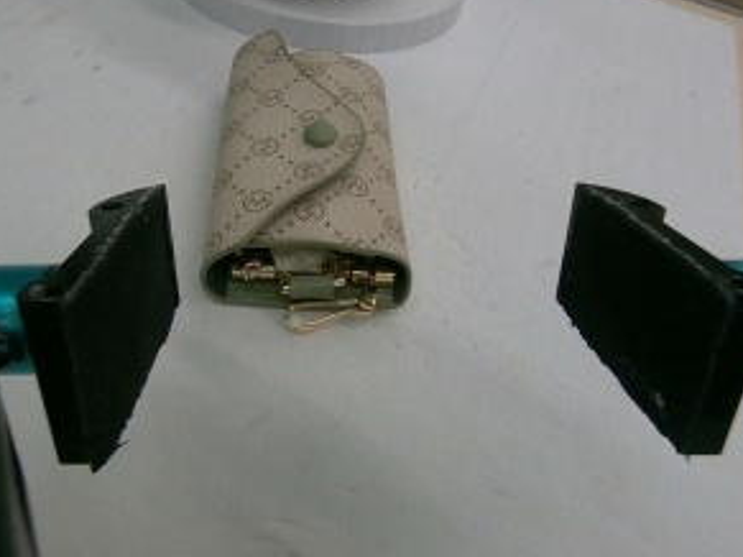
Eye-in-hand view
Tell me the distance between the camera and the beige patterned key pouch located at (307, 246). Reply in plain English.
The beige patterned key pouch located at (307, 246) appears at a camera distance of 0.153 metres.
Width across the beige patterned key pouch located at (307, 246), please. Reply in plain English.
A gripper closing on the beige patterned key pouch located at (307, 246) needs an opening of about 0.055 metres.
